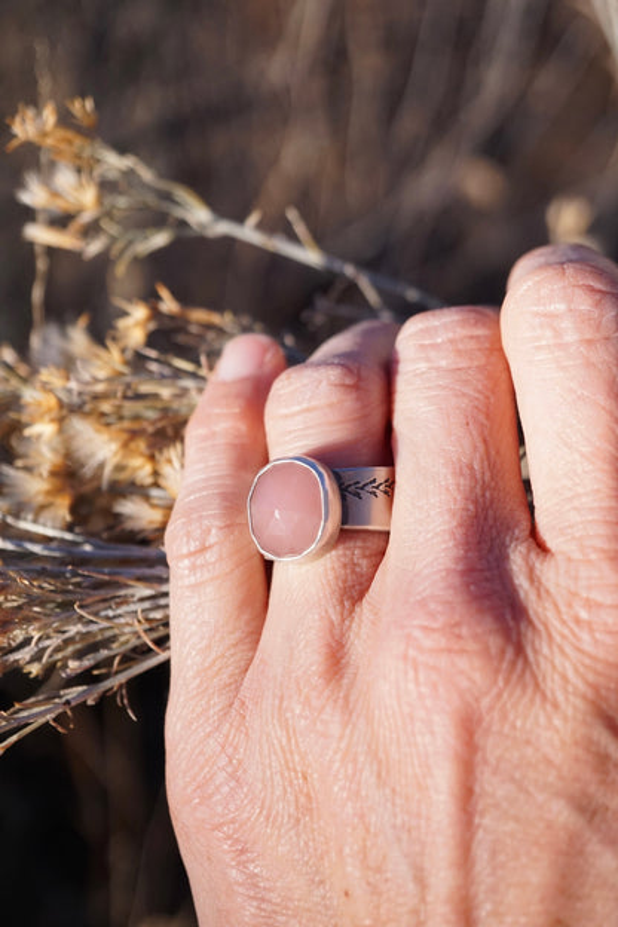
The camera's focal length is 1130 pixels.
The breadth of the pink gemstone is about 1.0 cm.
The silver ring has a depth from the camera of 15.2 cm.
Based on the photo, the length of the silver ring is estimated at 2.0 cm.
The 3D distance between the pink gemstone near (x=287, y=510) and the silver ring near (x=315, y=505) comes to 0.4 cm.
